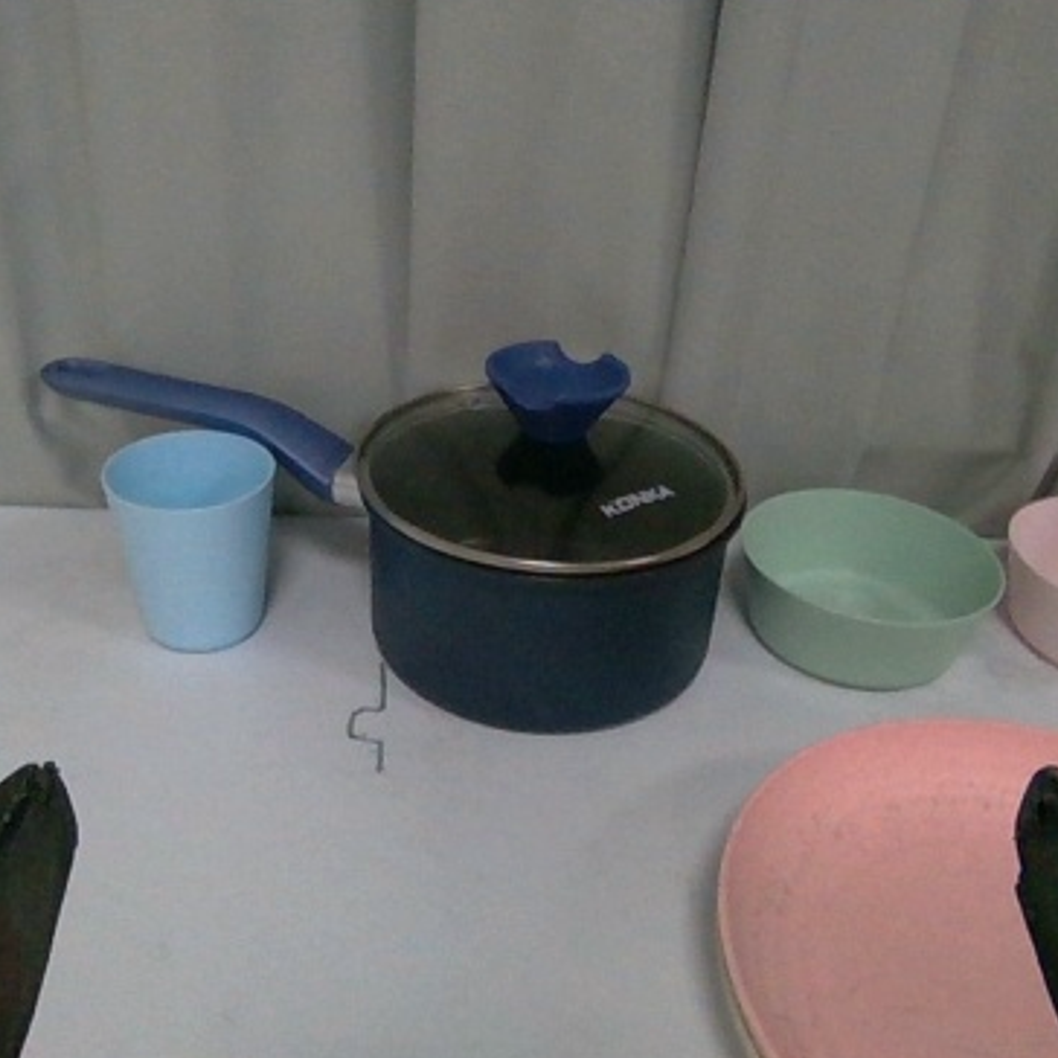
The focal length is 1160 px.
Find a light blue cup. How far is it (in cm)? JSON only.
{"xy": [193, 600], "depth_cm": 51.9}
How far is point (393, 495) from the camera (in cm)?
48.7
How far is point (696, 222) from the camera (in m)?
0.527
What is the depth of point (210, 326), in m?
0.563
